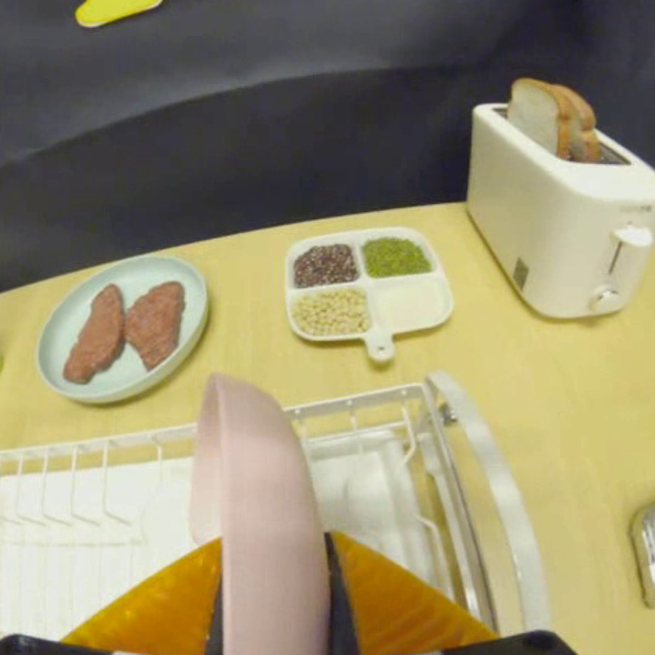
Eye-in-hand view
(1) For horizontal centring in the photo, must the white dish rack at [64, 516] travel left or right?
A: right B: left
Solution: A: right
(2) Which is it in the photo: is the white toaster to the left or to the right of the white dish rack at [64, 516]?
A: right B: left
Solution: A: right
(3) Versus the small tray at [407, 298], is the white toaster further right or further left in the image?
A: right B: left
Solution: A: right
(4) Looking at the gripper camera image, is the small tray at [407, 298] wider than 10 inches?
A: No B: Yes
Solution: A: No
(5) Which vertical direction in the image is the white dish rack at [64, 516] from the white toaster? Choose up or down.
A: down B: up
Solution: A: down
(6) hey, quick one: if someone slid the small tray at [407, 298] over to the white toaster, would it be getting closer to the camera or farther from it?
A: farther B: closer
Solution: B: closer
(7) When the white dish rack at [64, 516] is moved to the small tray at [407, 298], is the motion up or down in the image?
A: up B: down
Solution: A: up
